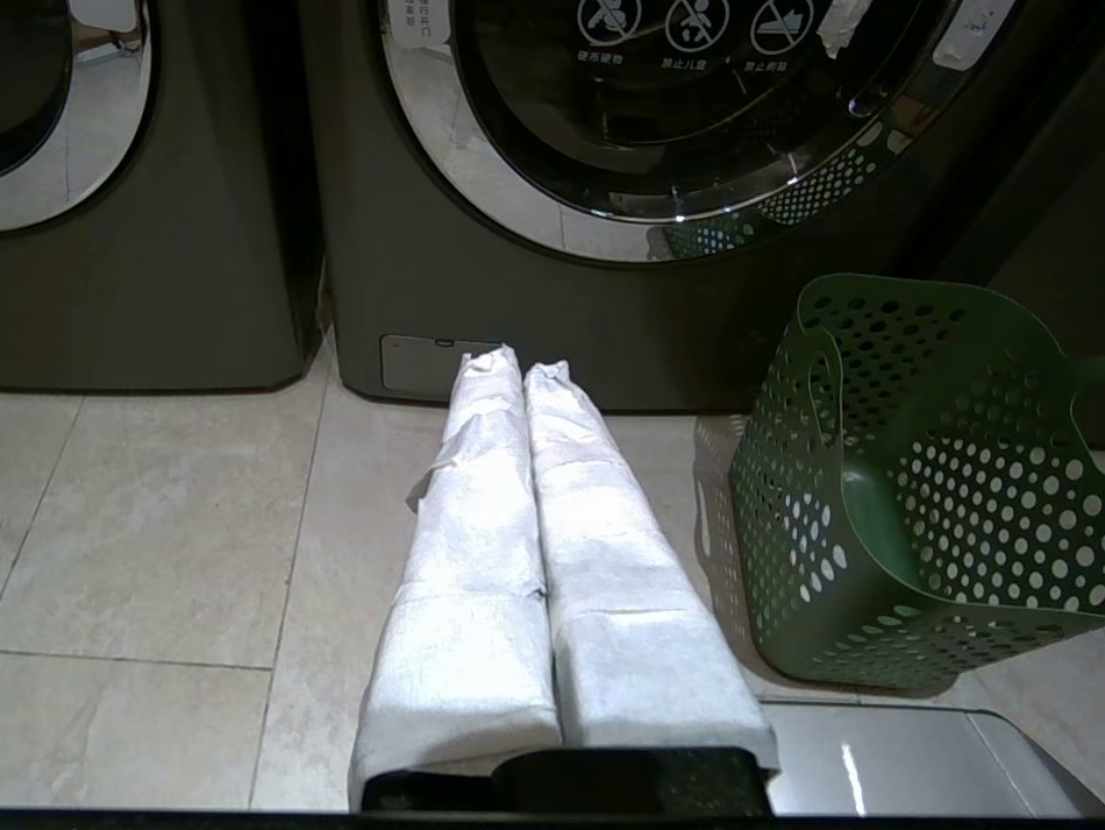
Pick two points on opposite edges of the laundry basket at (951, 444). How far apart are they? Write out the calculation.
Physical size ≈ 43.1 cm
Endpoints: (943, 685), (957, 285)
Apparent size = √((957 − 943)² + (685 − 285)²) = 400 px
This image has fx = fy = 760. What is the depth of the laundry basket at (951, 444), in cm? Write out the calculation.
Depth = focal length × physical size / apparent size = 760 × 43.1 / 400 = 81.9 cm
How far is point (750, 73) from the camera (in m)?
0.676
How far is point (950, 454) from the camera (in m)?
0.896
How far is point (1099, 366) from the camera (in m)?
0.710
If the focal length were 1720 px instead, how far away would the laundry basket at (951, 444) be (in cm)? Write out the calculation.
Depth = focal length × physical size / apparent size = 1720 × 43.1 / 400 = 185.3 cm
